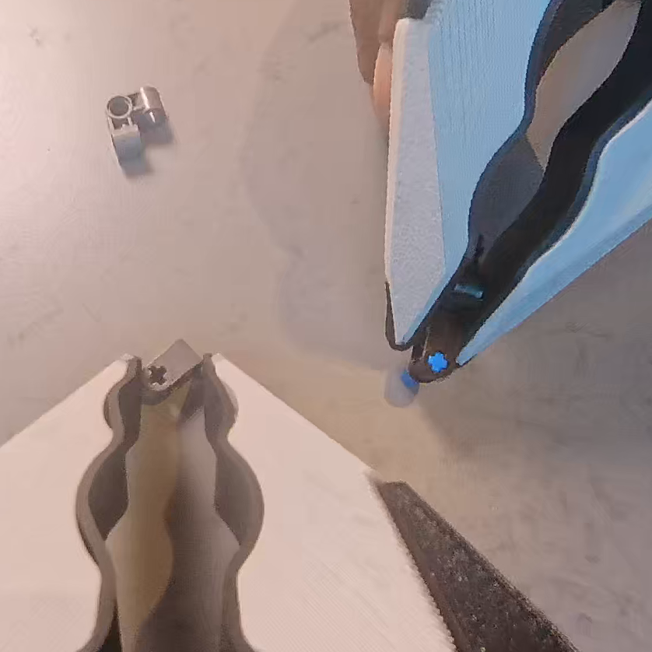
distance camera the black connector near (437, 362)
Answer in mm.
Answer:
Approximately 148 mm.
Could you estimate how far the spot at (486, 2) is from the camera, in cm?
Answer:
The depth is 12.3 cm.
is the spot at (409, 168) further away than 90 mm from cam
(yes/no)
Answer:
yes
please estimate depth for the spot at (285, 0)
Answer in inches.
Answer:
It's 7.9 in away.
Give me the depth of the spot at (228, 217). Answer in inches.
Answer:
The spot at (228, 217) sits about 6.7 in away.
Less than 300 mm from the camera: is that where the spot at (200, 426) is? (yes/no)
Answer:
yes
